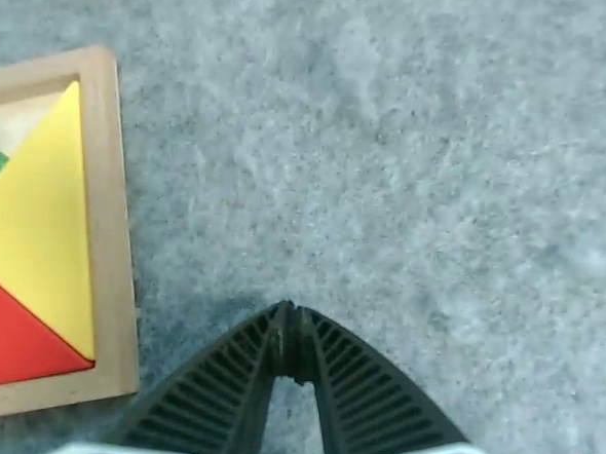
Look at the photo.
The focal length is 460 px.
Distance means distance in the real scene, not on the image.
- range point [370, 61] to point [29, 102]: 12.4 centimeters
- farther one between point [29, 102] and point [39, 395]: point [29, 102]
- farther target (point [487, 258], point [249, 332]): point [487, 258]
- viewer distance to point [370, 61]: 16.1 centimeters
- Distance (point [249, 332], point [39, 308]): 7.5 centimeters
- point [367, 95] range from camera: 15.9 centimeters
